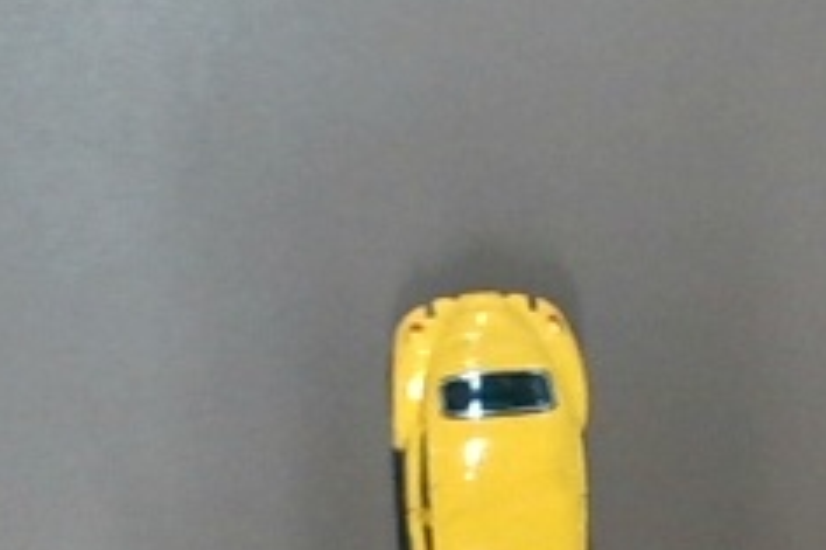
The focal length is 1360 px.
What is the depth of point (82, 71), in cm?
31.8
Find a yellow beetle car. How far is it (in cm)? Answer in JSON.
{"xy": [484, 387], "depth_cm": 31.4}
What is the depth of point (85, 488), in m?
0.332
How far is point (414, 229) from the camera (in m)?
0.333
